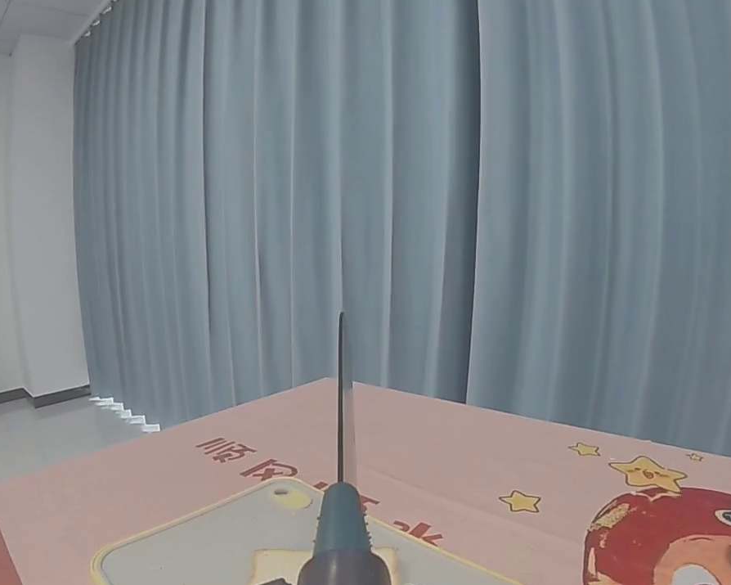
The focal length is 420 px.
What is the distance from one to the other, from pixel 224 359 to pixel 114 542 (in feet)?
5.261

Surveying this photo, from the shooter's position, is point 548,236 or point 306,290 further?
point 306,290

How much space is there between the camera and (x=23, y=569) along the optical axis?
20.9cm

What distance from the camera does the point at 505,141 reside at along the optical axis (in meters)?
1.032

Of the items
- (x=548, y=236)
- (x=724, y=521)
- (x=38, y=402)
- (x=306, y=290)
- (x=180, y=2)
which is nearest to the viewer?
(x=724, y=521)

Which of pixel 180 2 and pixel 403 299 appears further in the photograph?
pixel 180 2

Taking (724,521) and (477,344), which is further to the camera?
(477,344)

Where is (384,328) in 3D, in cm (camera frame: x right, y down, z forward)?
(5.8, 10.6, 126.6)

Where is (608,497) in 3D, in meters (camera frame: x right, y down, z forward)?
(0.231, 0.182, 0.334)

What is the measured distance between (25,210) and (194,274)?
1.965 metres

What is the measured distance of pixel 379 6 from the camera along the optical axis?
1233mm

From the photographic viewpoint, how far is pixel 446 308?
112.9 cm

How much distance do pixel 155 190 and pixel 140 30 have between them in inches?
41.82

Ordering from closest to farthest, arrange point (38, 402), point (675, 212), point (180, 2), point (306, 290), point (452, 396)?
point (675, 212) → point (452, 396) → point (306, 290) → point (180, 2) → point (38, 402)

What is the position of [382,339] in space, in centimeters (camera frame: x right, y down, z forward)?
(5.1, 14.2, 127.7)

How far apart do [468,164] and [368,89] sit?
0.423 m

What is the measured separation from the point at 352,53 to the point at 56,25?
9.642 ft

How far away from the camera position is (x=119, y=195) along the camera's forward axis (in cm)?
234.1

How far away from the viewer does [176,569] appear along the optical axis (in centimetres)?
23.4

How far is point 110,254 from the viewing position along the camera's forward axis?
2464mm

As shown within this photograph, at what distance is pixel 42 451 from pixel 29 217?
1.770m

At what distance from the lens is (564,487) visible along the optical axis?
358 millimetres

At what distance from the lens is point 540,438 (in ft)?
1.572
